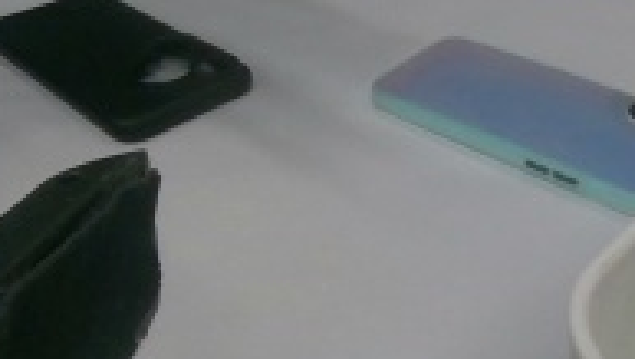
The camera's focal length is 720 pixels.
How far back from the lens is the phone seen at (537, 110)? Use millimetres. 316 millimetres
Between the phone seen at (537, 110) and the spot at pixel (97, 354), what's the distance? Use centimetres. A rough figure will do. 27 centimetres
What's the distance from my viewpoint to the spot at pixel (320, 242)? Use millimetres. 272 millimetres
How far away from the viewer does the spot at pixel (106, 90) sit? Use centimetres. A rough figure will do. 35 centimetres
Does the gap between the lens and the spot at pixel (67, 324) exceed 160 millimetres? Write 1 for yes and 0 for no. 0
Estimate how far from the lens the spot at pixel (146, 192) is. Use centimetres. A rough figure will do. 10 centimetres
